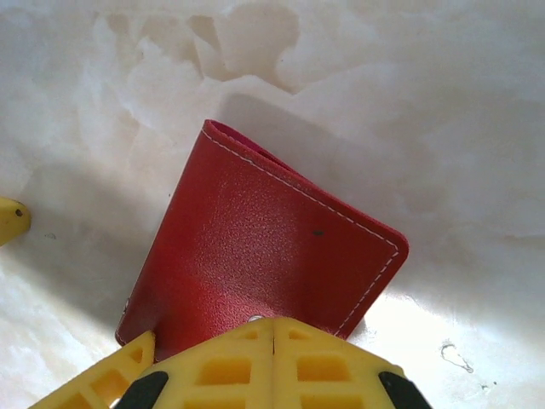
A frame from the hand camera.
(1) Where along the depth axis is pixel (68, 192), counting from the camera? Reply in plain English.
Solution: About 15.2 cm.
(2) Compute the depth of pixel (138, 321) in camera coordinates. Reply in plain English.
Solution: Estimated at 13.6 cm.
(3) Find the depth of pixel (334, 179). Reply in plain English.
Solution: Maybe 11.4 cm.
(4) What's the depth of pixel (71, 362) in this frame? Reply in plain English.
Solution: 17.6 cm from the camera.
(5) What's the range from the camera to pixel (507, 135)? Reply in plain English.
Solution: Somewhere near 9.6 cm.
